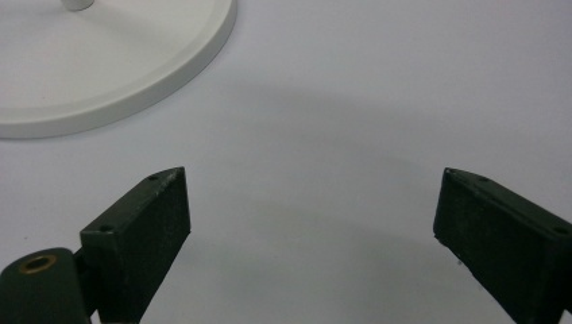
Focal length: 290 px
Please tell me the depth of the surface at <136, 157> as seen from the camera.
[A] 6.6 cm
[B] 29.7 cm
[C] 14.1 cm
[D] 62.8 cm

C

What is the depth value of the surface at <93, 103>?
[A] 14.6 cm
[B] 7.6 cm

A

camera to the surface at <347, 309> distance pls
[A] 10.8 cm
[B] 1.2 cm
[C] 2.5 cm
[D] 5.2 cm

A

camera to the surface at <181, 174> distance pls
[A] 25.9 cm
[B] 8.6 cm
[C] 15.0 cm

B

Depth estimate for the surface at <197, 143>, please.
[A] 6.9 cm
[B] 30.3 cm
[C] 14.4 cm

C

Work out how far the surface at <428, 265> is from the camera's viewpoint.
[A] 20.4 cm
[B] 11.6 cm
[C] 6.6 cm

B

